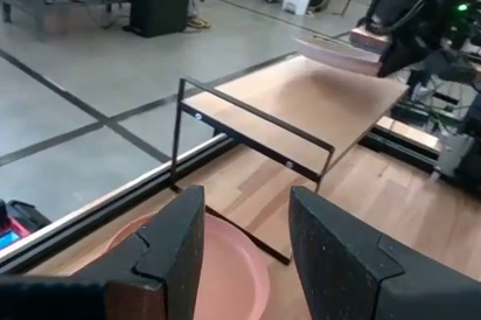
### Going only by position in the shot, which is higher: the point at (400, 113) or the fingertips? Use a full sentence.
In the shot, the point at (400, 113) appears higher than the fingertips.

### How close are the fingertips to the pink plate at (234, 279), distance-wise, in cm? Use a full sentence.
Measured from the fingertips, the pink plate is 36.2 cm away.

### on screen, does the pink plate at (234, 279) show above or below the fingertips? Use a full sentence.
The pink plate at (234, 279) appears below the fingertips in the photo.

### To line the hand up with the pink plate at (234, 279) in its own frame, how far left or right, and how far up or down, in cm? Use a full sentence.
To line the gripper up with the pink plate at (234, 279) in its own frame, it should move 0.8 cm to the right and 25.1 cm down.

